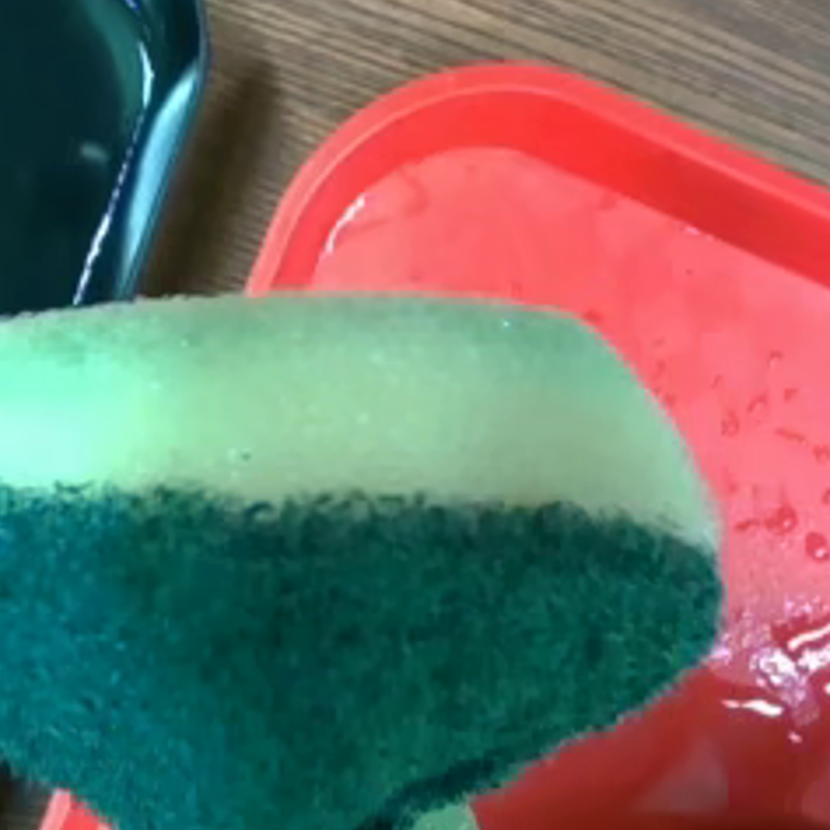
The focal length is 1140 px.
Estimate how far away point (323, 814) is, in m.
0.074
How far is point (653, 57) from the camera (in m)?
0.234
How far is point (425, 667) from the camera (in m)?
0.072
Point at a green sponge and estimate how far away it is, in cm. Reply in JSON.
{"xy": [306, 527], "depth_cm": 6.9}
